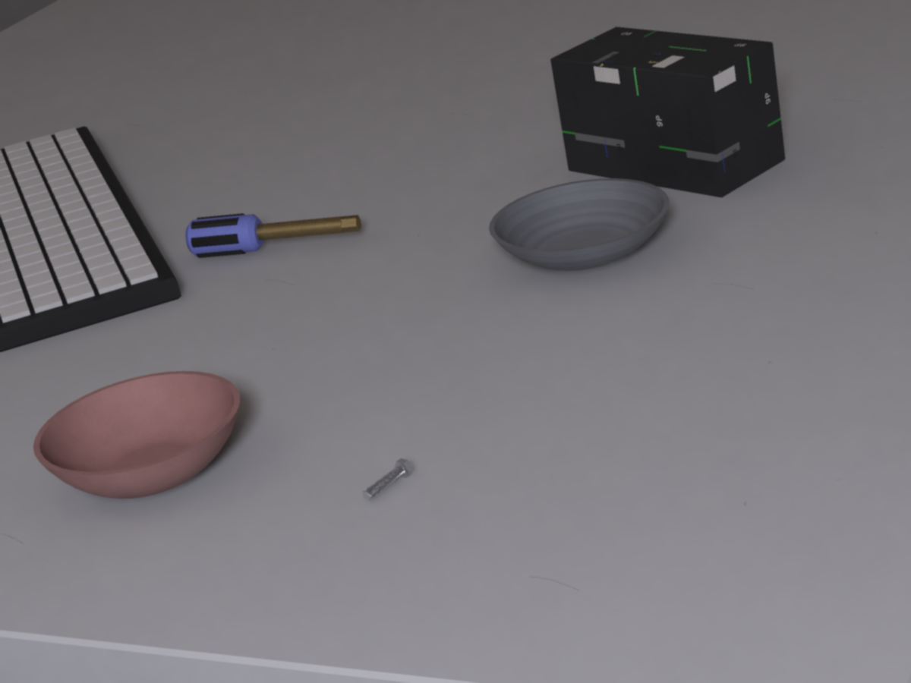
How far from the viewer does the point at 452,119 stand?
1271 millimetres

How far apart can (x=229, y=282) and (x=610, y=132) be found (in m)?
0.25

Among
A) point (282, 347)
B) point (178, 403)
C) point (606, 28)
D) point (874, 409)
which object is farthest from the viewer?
point (606, 28)

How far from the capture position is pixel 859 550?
0.71 m

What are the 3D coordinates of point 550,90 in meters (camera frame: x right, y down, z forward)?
(0.068, -0.178, 1.290)

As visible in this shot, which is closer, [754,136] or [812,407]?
[812,407]

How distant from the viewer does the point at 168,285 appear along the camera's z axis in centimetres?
105.8

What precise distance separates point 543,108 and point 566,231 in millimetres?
238

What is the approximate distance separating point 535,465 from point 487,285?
208mm

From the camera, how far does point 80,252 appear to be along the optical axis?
1.12 meters

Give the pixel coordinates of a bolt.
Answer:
(389, 478)

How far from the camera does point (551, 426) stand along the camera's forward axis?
0.84 metres

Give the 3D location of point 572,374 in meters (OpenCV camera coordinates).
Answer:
(0.057, 0.016, 0.887)

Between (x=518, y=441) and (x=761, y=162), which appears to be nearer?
(x=518, y=441)

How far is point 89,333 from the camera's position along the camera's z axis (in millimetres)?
1043

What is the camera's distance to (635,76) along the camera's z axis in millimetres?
1061

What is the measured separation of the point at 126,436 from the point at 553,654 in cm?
30.1

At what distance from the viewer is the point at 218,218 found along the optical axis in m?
1.11

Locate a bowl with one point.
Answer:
(140, 433)
